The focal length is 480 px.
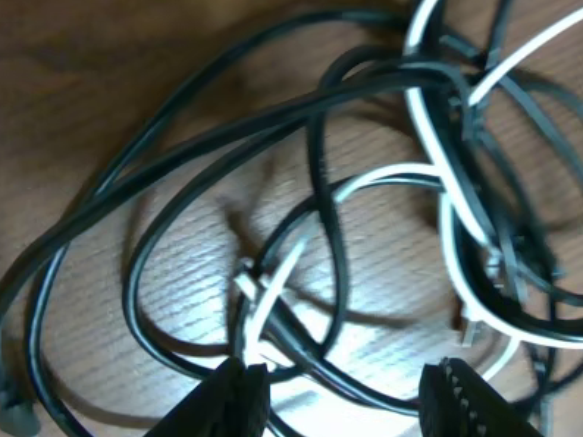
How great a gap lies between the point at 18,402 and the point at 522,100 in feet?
0.656

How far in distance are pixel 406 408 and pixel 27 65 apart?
0.172 meters

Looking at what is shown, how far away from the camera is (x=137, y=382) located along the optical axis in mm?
167

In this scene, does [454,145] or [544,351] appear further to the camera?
[544,351]

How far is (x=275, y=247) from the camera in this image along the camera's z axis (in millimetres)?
165

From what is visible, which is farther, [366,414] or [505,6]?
[366,414]

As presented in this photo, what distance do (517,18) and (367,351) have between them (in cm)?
13.7

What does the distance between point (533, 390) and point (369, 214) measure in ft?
0.385

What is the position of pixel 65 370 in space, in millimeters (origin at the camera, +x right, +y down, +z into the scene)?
(-72, 49, 162)

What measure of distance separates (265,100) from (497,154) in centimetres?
8.9

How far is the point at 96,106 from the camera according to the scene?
0.483ft

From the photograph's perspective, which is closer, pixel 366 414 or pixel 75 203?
pixel 75 203

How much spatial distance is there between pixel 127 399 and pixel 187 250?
0.056 meters

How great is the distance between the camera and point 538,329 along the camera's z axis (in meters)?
0.165

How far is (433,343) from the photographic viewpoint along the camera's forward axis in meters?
0.188

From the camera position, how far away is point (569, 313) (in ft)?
0.646

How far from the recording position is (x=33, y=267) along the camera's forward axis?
15.0cm

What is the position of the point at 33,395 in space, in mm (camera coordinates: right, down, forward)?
(-82, 57, 162)

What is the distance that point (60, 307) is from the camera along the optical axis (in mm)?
158

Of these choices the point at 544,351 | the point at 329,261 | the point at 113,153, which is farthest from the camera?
the point at 544,351

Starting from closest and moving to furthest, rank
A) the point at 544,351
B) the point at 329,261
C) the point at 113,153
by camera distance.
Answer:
the point at 113,153 → the point at 329,261 → the point at 544,351

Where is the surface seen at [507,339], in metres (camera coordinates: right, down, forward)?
(0.093, 0.052, 0.195)

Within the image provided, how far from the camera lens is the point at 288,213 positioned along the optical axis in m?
0.165
